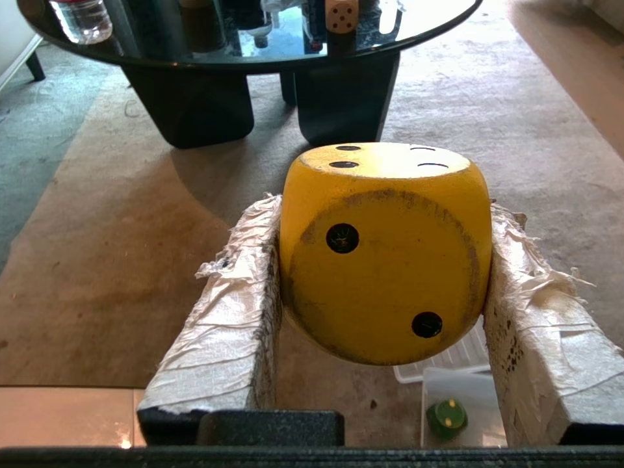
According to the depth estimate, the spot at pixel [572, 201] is 38.0 inches from the camera.
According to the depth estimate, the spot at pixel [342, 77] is 35.9 inches from the camera.
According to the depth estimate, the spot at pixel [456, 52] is 58.2 inches from the camera.
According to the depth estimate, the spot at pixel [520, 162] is 42.3 inches from the camera.
